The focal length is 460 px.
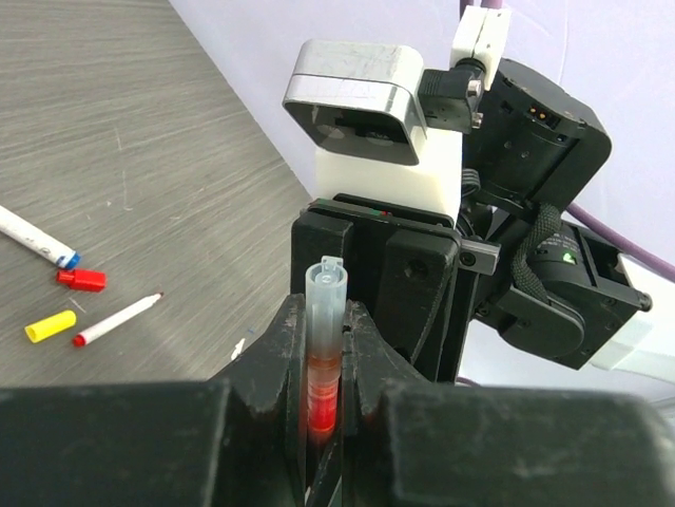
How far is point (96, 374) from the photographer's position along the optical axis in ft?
1.08

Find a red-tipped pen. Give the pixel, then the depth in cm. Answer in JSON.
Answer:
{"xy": [118, 319], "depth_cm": 35.6}

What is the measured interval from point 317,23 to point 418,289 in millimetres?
540

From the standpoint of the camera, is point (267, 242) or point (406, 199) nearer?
point (406, 199)

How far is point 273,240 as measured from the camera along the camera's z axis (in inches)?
22.15

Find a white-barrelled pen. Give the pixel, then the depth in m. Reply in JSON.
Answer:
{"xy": [324, 296], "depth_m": 0.113}

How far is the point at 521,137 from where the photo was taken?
207 mm

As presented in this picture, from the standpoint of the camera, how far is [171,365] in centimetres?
38.0

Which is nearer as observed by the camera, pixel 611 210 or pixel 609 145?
pixel 609 145

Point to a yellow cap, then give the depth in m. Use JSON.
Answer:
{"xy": [50, 325], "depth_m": 0.314}

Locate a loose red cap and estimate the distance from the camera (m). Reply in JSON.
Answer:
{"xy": [83, 279], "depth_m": 0.343}

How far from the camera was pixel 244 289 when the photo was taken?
1.591 feet

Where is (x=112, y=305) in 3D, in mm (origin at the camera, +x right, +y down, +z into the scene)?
(-182, 42, 363)

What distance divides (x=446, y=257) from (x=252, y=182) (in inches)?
18.25

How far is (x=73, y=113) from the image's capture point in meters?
0.42

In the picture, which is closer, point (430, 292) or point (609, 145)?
point (430, 292)

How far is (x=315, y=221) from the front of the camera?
170mm

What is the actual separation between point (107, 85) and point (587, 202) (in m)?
0.57

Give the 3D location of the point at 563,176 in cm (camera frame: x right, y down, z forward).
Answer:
(10.7, -3.6, 21.6)

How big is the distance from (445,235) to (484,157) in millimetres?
75

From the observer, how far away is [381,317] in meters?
0.16
